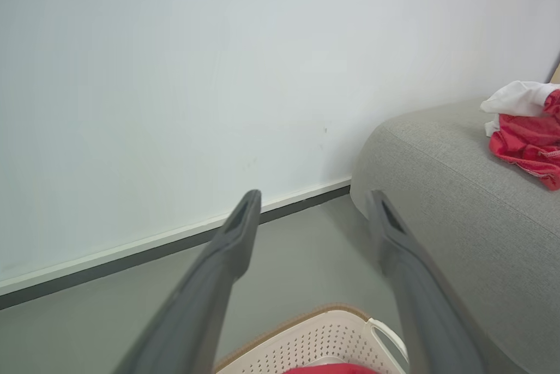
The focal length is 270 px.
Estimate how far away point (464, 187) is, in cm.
43.9
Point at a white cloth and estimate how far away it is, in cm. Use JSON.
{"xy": [519, 99], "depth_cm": 41.3}
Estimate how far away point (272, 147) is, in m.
0.616
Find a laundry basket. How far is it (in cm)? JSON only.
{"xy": [330, 336], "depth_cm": 44.0}
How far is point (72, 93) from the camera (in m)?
0.376
